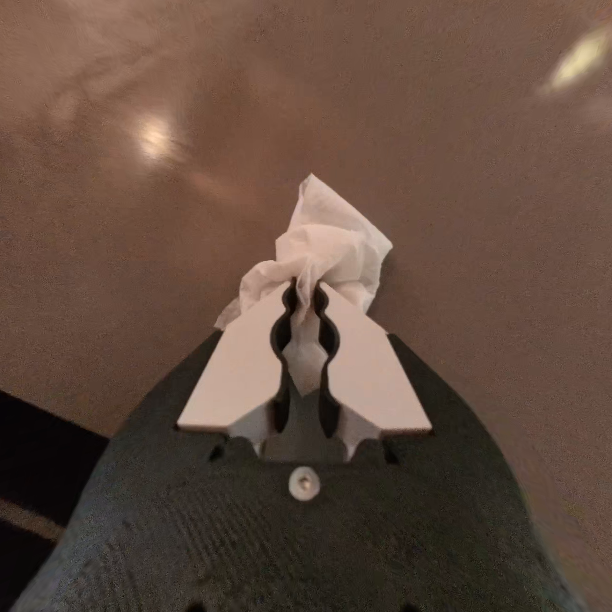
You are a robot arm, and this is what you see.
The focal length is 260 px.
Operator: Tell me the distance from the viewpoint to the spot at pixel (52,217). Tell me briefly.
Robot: The camera is 15.0 cm from the spot at pixel (52,217).
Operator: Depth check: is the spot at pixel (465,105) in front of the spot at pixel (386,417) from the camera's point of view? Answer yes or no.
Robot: no
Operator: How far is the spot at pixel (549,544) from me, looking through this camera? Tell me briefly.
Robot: Depth: 16.6 cm.
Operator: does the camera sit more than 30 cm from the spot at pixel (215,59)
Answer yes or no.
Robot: no
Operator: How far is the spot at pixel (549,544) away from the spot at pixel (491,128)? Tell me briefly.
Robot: Just about 27.0 cm.
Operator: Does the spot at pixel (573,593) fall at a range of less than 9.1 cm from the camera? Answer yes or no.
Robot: no
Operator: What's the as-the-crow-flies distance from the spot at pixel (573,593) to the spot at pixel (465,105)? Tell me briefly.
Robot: Close to 32.2 cm.
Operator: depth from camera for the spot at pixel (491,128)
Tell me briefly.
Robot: Roughly 16.5 cm from the viewpoint.
